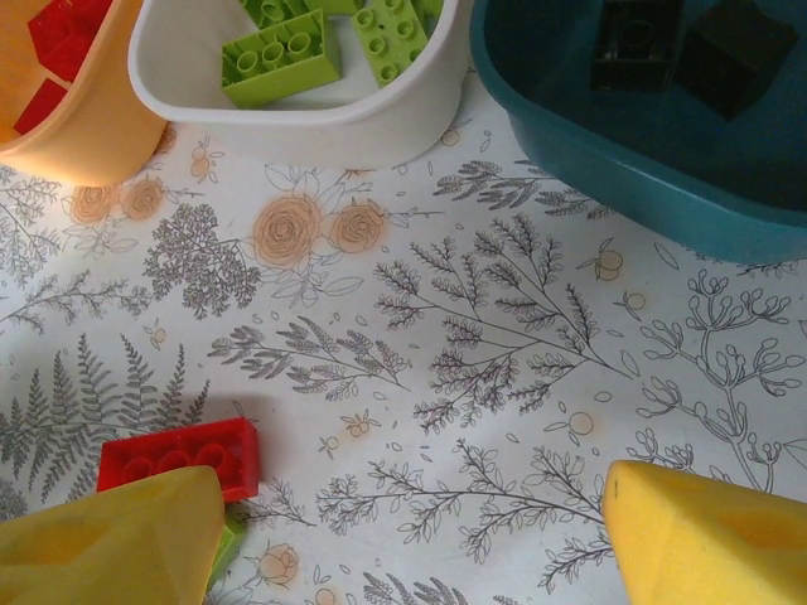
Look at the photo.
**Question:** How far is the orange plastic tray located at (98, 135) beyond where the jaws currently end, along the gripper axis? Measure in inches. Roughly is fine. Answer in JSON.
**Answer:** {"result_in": 8}

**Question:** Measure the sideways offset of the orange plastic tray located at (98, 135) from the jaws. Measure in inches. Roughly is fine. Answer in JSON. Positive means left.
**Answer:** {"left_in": 7}

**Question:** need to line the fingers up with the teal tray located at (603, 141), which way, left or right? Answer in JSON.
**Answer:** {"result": "right"}

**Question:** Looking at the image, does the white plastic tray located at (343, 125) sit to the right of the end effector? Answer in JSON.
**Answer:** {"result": false}

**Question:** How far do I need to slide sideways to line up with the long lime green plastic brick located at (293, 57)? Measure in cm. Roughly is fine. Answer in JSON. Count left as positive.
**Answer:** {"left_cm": 6}

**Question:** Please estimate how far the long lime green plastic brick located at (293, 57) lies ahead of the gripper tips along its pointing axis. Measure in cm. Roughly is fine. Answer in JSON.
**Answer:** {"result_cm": 23}

